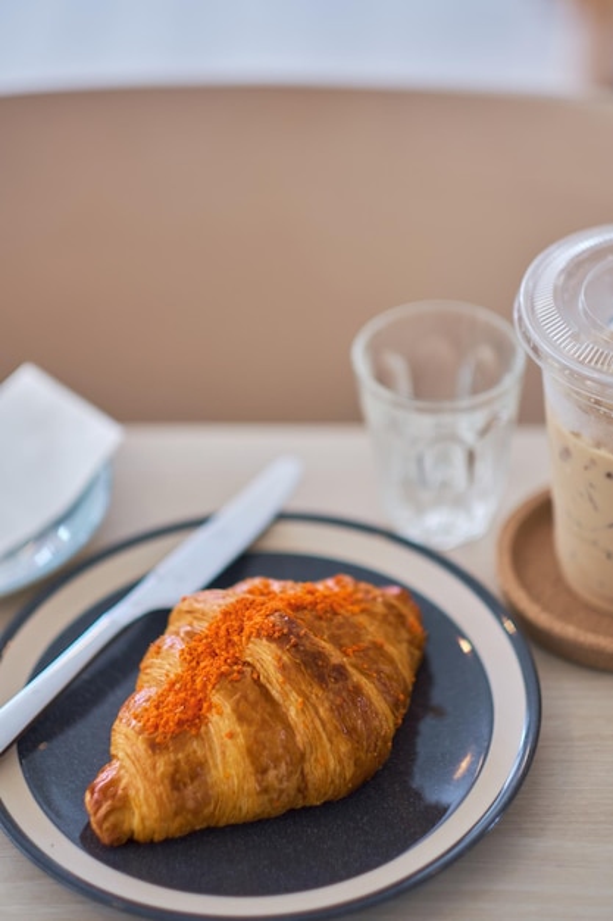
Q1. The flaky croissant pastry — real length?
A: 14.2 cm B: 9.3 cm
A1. A

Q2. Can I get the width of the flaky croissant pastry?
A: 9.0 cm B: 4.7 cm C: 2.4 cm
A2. A

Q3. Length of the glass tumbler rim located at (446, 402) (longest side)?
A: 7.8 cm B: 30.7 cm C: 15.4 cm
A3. A

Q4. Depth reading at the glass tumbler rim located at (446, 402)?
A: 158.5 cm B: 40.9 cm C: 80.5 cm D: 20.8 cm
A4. C

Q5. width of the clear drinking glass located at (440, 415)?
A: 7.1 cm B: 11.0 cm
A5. A

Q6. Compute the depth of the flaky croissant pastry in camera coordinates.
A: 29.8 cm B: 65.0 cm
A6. B

